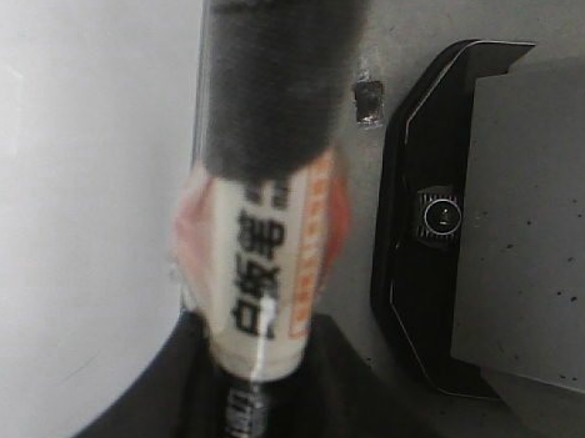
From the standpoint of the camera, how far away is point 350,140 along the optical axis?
958 mm

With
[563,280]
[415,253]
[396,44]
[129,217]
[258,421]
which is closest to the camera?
[258,421]

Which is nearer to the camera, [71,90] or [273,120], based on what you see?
[273,120]

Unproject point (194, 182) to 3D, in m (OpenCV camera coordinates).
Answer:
(-0.016, -0.006, 0.099)

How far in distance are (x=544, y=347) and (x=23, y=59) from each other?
572mm

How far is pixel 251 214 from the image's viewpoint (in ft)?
0.280

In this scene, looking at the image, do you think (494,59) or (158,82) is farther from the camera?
(494,59)

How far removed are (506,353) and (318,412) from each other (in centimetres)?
68.0

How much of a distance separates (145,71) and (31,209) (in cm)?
9.1

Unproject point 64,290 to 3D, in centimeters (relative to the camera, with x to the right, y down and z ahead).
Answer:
(-10.5, 3.3, 27.8)

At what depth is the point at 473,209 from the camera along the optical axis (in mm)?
818

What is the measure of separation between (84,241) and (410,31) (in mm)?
845

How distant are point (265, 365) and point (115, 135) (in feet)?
0.726

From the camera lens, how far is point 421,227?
2.866 ft

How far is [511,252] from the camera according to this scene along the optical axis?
716 mm

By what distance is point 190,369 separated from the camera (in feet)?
0.289

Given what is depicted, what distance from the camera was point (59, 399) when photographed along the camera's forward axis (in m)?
0.283

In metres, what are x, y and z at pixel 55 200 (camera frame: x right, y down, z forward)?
(-0.105, -0.008, 0.268)

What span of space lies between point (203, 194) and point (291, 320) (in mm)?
23

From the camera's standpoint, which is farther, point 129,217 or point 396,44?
point 396,44

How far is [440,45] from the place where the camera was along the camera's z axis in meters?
1.011

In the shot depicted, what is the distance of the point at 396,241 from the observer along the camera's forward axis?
913 millimetres

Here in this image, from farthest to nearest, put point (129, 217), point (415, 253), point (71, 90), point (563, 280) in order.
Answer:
point (415, 253) > point (563, 280) > point (129, 217) > point (71, 90)
